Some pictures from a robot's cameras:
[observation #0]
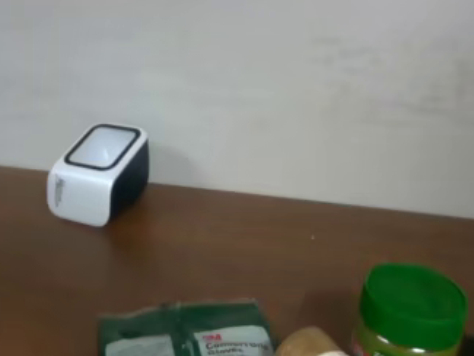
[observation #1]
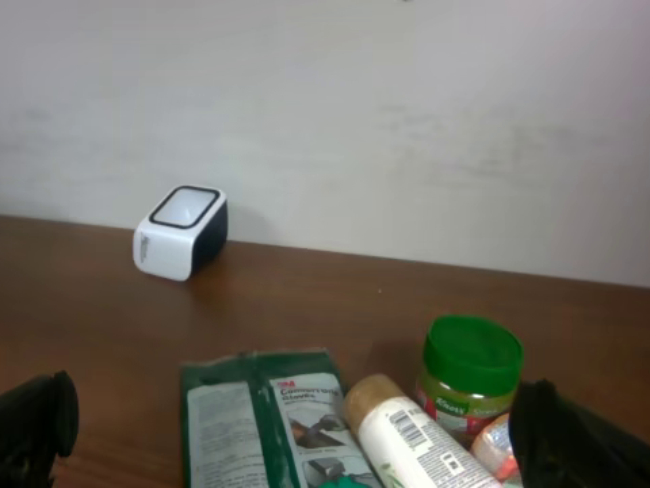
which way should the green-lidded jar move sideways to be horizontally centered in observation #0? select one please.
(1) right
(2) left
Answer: (2) left
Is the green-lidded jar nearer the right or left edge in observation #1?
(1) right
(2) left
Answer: (1) right
